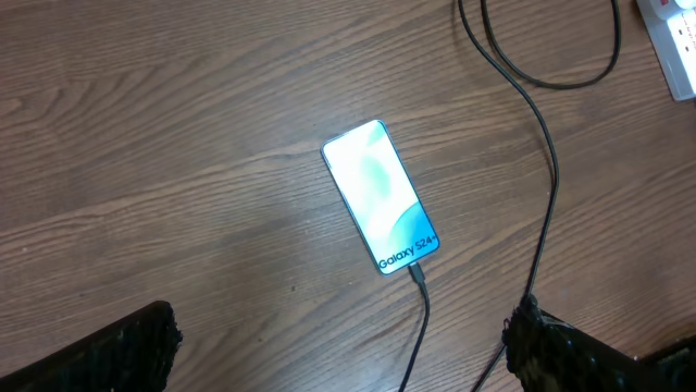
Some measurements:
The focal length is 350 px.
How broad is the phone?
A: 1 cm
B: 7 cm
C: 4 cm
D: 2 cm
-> B
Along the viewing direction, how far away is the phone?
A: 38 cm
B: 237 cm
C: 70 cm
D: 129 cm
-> A
